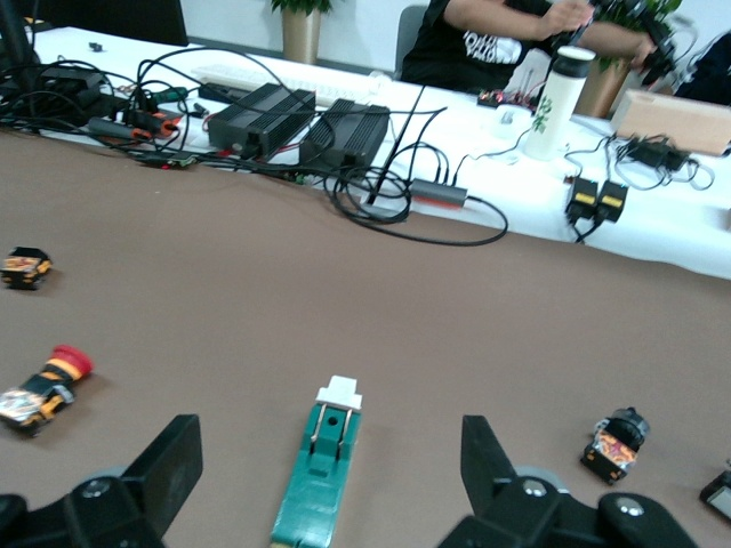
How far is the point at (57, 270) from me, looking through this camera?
21.0 in.
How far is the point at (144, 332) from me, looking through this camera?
18.8 in.
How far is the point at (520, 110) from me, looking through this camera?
43.7 in.
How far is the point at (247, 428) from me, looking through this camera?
16.0 in.
